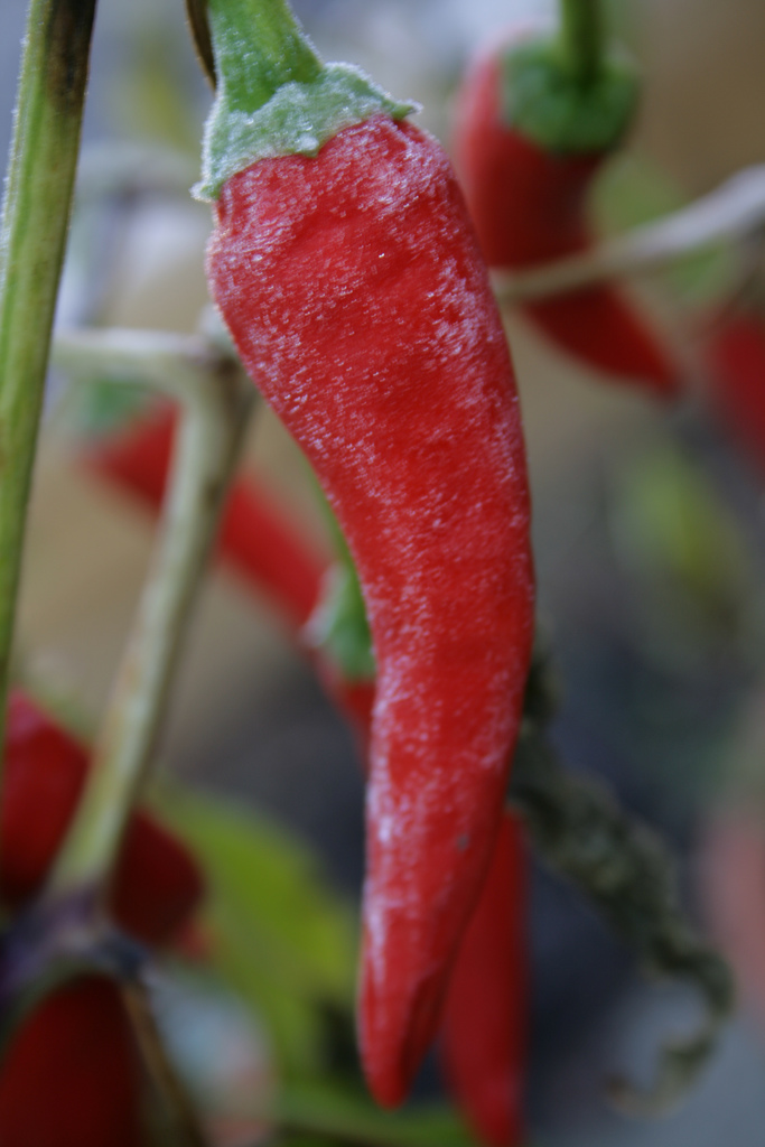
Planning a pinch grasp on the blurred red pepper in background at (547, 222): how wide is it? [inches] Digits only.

0.7

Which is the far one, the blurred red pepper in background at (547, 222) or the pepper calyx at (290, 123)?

blurred red pepper in background

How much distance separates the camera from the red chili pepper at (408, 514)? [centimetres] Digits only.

12.9

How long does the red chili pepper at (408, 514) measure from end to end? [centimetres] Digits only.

7.1

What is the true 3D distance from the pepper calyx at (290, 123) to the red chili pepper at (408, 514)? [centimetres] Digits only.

2.9

